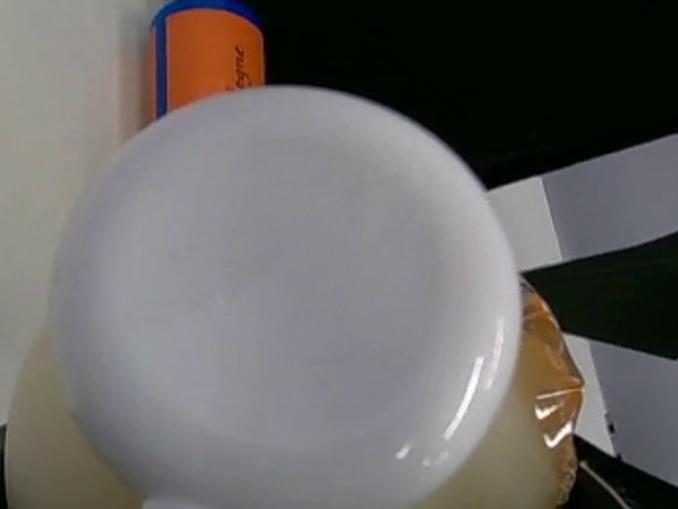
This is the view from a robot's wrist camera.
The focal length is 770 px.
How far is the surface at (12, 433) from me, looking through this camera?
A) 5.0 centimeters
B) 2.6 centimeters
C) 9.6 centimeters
C

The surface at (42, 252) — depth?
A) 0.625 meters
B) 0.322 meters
B

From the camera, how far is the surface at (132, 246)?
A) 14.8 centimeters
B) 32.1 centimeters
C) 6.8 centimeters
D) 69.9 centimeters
C

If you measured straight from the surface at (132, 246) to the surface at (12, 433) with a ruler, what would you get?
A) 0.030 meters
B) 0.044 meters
B

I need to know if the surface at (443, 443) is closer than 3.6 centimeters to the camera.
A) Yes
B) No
B

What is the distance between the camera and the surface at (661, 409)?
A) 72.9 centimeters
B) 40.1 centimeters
A

